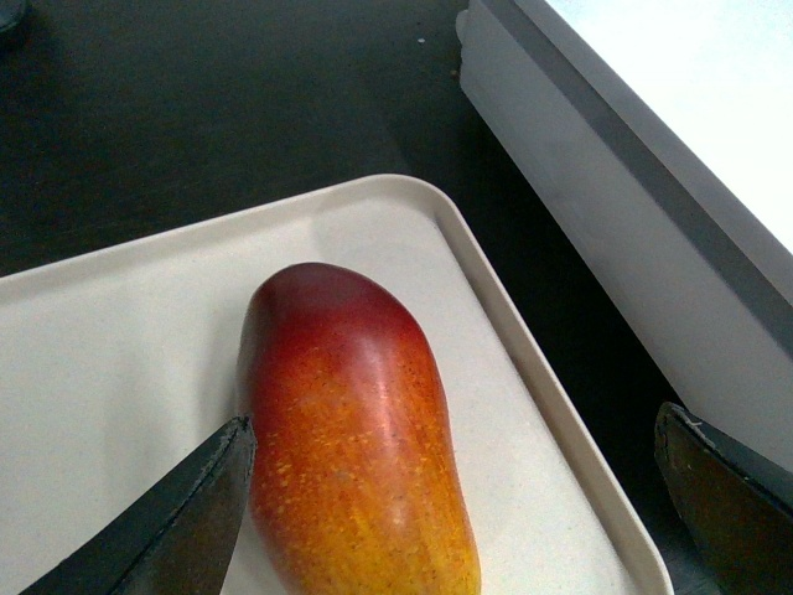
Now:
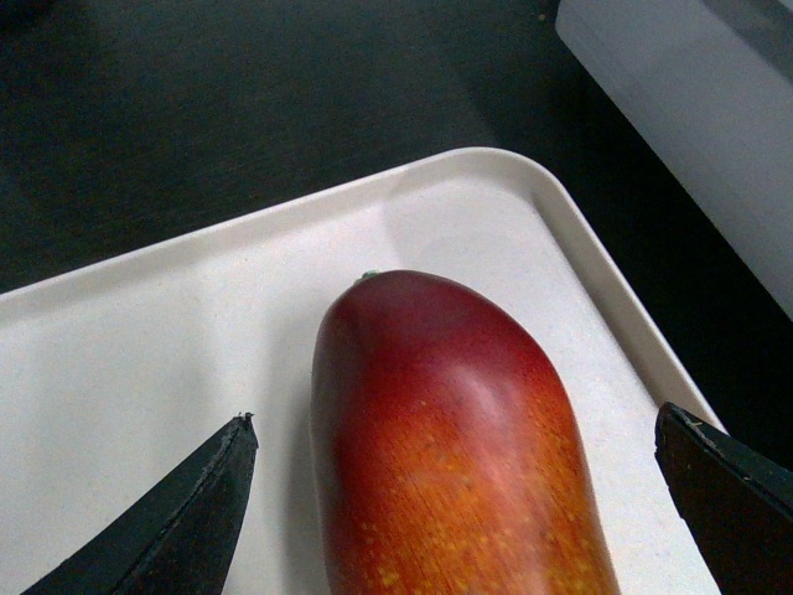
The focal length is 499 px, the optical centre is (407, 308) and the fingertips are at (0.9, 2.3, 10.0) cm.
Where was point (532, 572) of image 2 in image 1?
[384, 458]
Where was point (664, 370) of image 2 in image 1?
[523, 345]
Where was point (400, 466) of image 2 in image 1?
[296, 391]
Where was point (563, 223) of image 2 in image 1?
[455, 236]
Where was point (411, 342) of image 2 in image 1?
[312, 309]
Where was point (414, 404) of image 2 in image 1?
[309, 349]
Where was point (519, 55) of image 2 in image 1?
[434, 101]
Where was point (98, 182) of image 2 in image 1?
[63, 196]
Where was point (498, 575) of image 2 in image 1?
[360, 461]
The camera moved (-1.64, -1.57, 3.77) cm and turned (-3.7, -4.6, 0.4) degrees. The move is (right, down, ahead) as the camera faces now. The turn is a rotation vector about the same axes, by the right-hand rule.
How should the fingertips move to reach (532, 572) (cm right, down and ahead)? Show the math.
In image 1: (384, 458)
Lens distortion: small
Corrected for the turn = (384, 458) rotated by (3.7, 4.6, -0.4) degrees = (425, 423)
Parallax in y = 423 - 572 = -149 px
Pixels from centre = 423 - 308 = 115 px
Depth = (focal length * move down - pixels from centre * move ahead) / parallax = (499 * (-1.57) - 115 * 3.77) / (-149) = (-783.43 - 433.55) / (-149) = -1216.98 / (-149) = 8.2 cm
Right of the camera = (x - centre x) * depth / focal length = (532 - 407) * 8.2 / 499 = 2.1 cm
Down from the camera = (y - centre y) * depth / focal length = (572 - 308) * 8.2 / 499 = 4.3 cm
Offset = (right, down, depth) - fingertips = (2.1, 4.3, 8.2) - (0.9, 2.3, 10.0) = (1.2, 2.0, -1.8) cm
Would closing now pinch that exact spot? maybe
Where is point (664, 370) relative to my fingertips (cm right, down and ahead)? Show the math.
In image 1: (523, 345)
Lens distortion: small
Corrected for the turn = (523, 345) rotated by (3.7, 4.6, -0.4) degrees = (566, 312)
Parallax in x = 566 - 664 = -98 px
Pixels from centre = 566 - 407 = 159 px
Depth = (focal length * move right - pixels from centre * move ahead) / parallax = (499 * (-1.64) - 159 * 3.77) / (-98) = (-818.36 - 599.43) / (-98) = -1417.79 / (-98) = 14.5 cm
Right of the camera = (x - centre x) * depth / focal length = (664 - 407) * 14.5 / 499 = 7.5 cm
Down from the camera = (y - centre y) * depth / focal length = (370 - 308) * 14.5 / 499 = 1.8 cm
Offset = (right, down, depth) - fingertips = (7.5, 1.8, 14.5) - (0.9, 2.3, 10.0) = (6.6, -0.5, 4.5) cm
Would closing now pinch that exact spot? no
